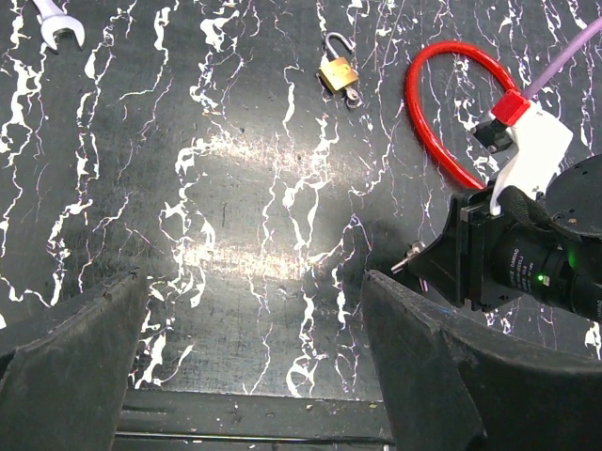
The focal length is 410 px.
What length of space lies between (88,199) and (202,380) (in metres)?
0.183

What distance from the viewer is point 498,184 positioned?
0.304m

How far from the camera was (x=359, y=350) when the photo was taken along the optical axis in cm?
39.0

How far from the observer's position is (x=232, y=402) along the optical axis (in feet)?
1.122

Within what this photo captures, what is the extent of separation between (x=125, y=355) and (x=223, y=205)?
0.264 m

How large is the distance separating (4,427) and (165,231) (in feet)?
0.987

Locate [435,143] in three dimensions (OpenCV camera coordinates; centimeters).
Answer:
(14.7, -9.1, 46.8)

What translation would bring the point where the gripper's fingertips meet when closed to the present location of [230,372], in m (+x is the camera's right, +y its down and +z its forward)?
(-0.042, 0.107, 0.195)

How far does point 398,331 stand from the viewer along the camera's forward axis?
113mm

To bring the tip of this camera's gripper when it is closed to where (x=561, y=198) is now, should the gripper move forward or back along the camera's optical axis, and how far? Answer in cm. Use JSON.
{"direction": "forward", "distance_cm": 12.4}

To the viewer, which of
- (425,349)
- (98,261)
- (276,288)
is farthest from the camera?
(276,288)

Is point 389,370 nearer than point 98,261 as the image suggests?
Yes

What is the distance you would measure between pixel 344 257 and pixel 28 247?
0.283m

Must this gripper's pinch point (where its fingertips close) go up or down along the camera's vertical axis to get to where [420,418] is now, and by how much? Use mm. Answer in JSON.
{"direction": "down", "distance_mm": 27}

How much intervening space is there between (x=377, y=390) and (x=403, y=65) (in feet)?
1.198

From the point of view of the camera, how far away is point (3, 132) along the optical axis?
32.4 cm

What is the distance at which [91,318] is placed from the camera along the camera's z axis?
0.314ft

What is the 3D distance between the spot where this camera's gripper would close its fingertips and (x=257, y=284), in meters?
0.226

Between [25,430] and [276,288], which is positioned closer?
[25,430]

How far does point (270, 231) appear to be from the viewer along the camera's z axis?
0.387m

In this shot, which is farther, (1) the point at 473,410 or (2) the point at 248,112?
(2) the point at 248,112

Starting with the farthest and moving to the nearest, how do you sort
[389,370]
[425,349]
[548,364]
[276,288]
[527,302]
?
[527,302] > [276,288] > [389,370] > [425,349] > [548,364]

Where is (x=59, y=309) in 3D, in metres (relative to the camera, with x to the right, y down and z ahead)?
(-0.061, 0.021, 0.097)

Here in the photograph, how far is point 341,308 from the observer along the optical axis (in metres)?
0.394

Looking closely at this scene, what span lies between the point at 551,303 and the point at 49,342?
31.3cm

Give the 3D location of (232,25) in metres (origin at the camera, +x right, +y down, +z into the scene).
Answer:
(-0.073, -0.213, 0.429)

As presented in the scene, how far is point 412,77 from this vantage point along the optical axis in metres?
0.484
